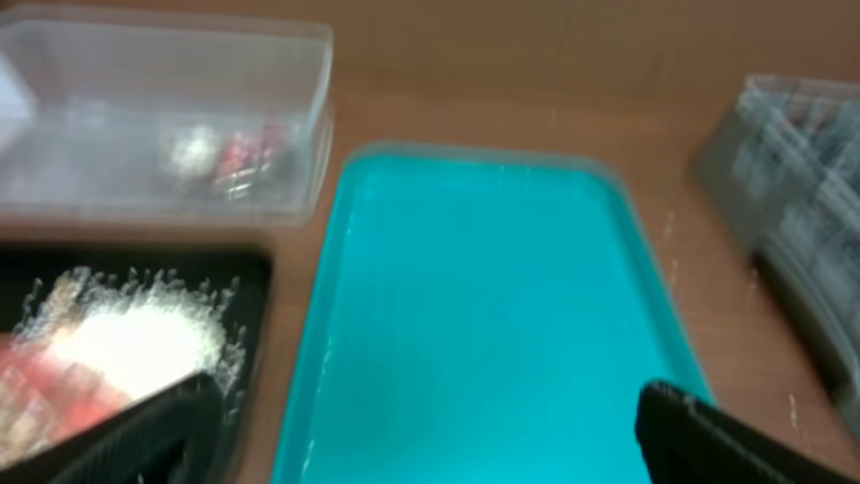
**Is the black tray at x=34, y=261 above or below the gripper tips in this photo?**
Above

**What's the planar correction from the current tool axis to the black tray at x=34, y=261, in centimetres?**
Left: 32.4 centimetres / down: 9.7 centimetres

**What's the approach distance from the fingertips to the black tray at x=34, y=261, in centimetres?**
23.8 centimetres

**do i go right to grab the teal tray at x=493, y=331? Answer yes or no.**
Yes

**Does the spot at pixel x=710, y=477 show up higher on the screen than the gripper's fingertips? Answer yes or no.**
No

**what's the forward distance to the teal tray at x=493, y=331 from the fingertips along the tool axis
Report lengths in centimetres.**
21.8 centimetres

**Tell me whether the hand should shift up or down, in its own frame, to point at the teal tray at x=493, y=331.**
Down

